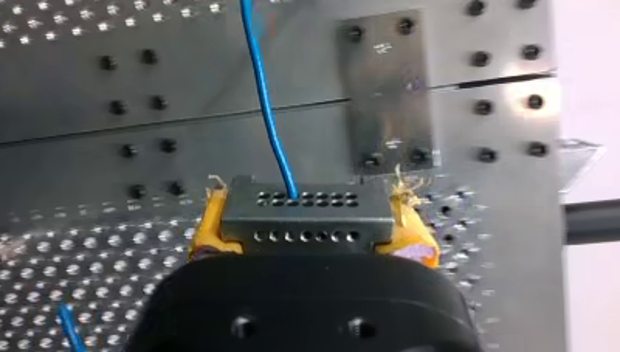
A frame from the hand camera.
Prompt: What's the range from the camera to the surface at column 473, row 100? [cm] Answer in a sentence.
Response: Judging by eye, the surface at column 473, row 100 is 29.6 centimeters from the camera.

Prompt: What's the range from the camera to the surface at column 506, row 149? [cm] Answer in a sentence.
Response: Judging by eye, the surface at column 506, row 149 is 29.9 centimeters from the camera.

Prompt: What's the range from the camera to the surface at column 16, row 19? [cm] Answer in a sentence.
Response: Judging by eye, the surface at column 16, row 19 is 32.8 centimeters from the camera.

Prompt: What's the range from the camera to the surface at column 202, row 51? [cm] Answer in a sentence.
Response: Judging by eye, the surface at column 202, row 51 is 31.4 centimeters from the camera.

